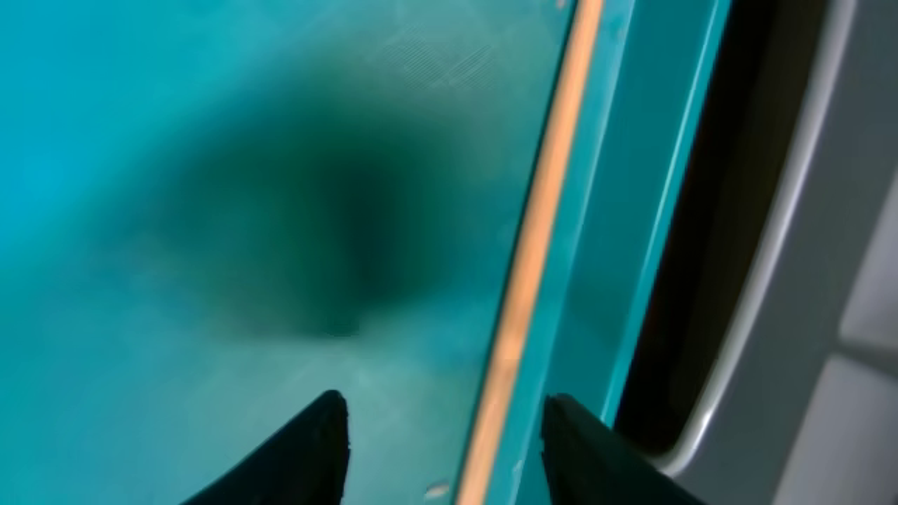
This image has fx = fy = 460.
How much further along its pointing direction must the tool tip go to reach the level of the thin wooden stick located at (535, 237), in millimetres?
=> 40 millimetres
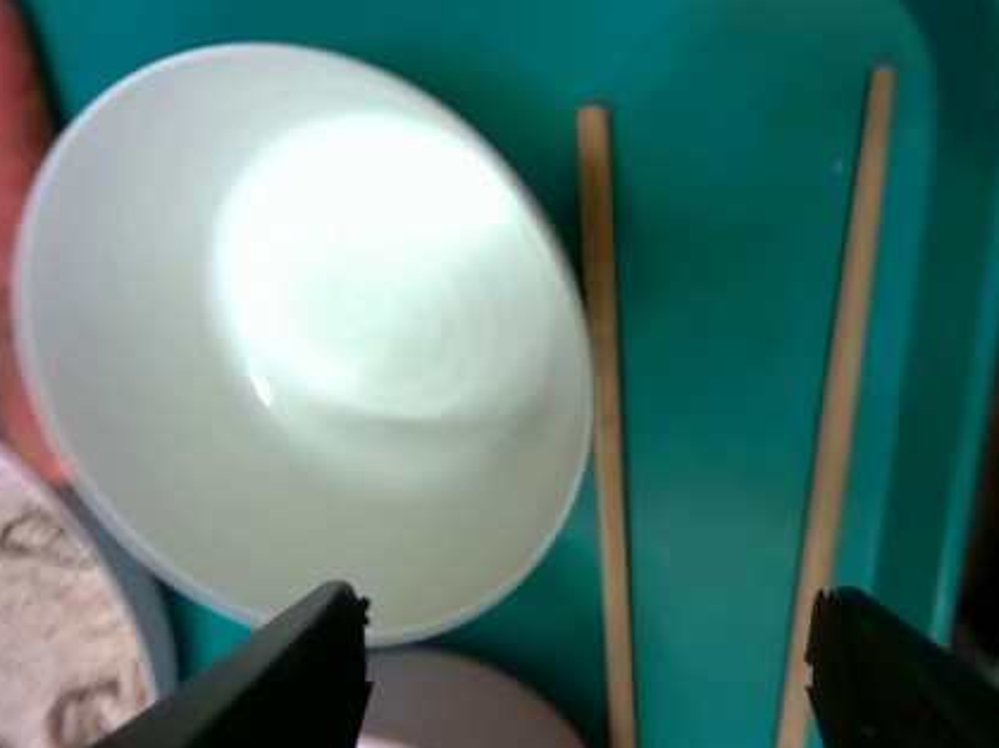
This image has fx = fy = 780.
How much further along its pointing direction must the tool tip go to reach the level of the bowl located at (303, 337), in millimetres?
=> 105 millimetres
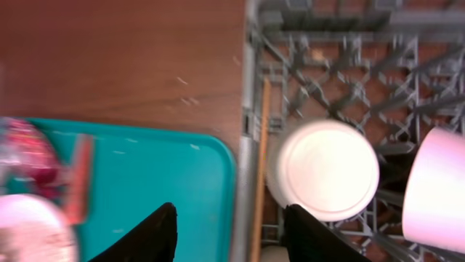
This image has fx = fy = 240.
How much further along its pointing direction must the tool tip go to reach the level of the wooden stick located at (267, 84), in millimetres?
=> 255 millimetres
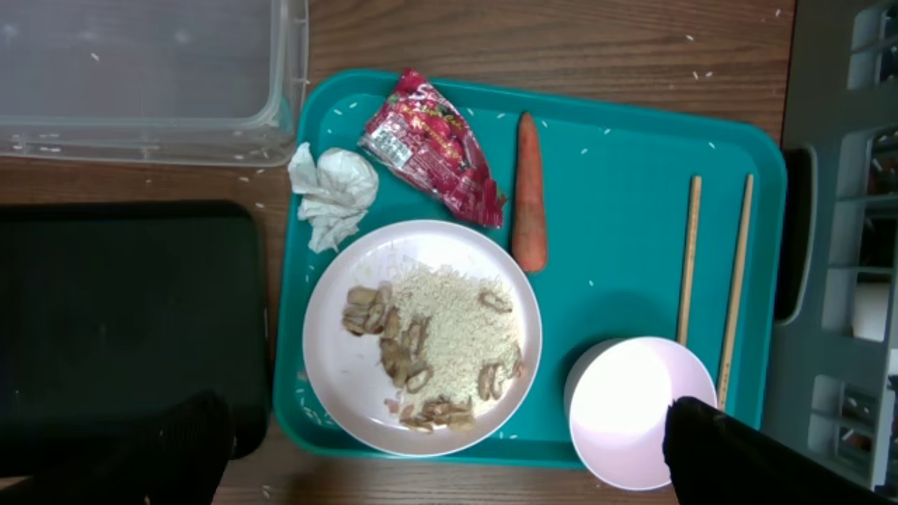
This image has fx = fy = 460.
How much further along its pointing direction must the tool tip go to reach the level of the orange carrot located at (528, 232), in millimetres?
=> 257 millimetres
